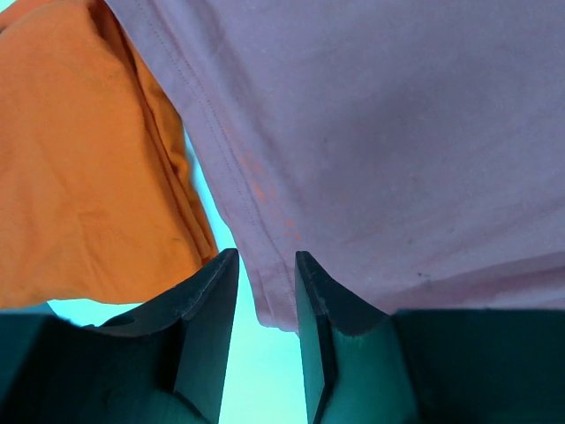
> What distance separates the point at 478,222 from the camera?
19.7 centimeters
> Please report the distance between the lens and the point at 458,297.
21.6 centimeters
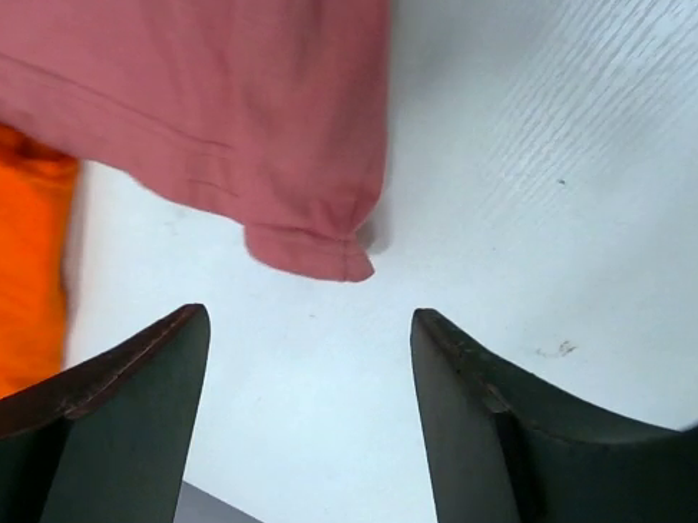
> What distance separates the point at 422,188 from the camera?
22.6 centimeters
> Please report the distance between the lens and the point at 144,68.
21.9 centimeters
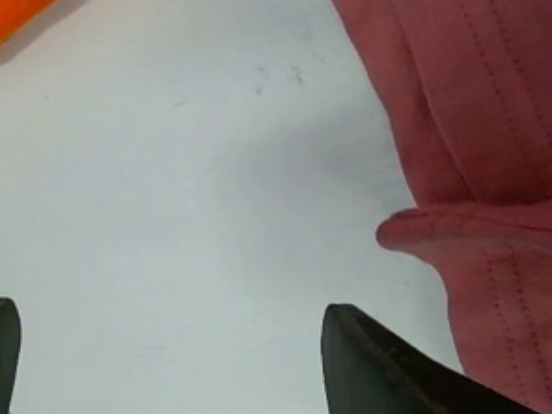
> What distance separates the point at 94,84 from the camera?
23.2 centimeters
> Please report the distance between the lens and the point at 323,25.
18.5 centimeters
